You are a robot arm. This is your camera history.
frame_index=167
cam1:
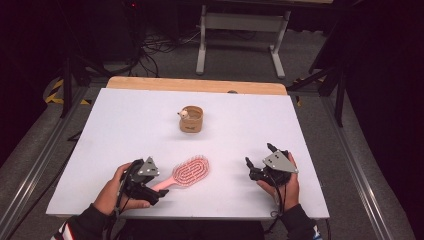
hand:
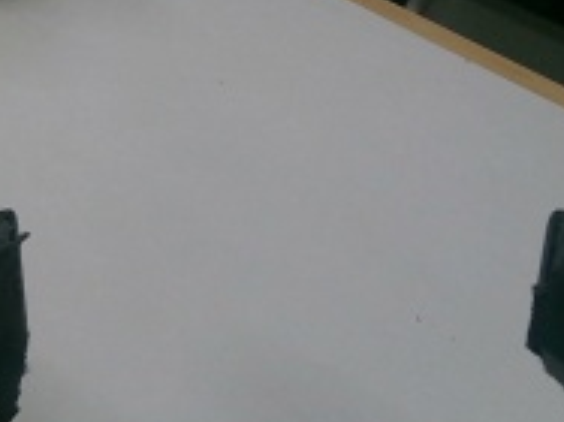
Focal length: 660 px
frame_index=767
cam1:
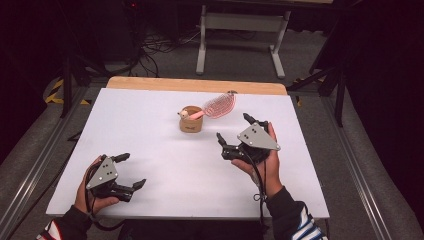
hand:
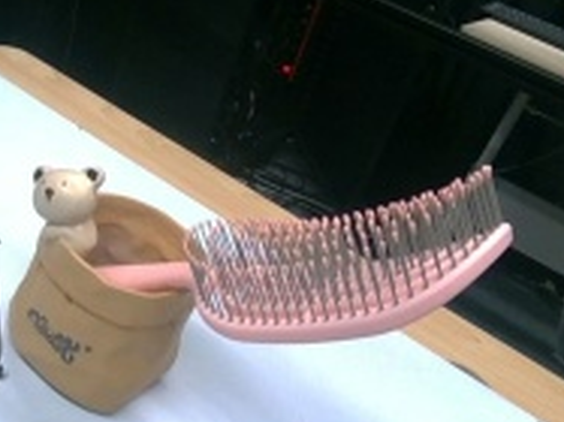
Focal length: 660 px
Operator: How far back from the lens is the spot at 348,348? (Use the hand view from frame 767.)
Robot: About 416 mm
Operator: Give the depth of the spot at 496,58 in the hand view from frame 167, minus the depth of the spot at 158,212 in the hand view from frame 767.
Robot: 152 mm
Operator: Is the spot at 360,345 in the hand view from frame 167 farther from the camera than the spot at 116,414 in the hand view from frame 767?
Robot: No
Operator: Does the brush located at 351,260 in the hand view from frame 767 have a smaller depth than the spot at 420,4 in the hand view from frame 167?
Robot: Yes
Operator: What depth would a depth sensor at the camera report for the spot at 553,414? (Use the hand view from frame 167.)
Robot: About 197 mm
